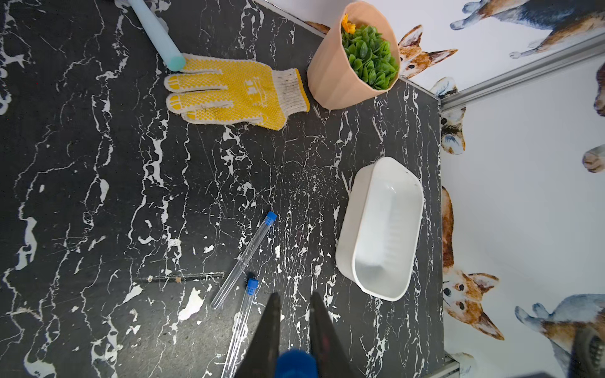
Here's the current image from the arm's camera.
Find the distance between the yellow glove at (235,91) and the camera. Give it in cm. I'd say 33.4 centimeters.
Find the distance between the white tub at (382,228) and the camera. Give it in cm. I'd say 49.0 centimeters.
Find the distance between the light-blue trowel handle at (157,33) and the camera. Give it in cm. I'd say 28.2 centimeters.
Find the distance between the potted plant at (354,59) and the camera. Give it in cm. I'd say 32.9 centimeters.
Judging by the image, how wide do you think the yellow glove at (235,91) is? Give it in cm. It's about 10.5 centimeters across.
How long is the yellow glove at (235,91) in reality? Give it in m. It measures roughly 0.234 meters.
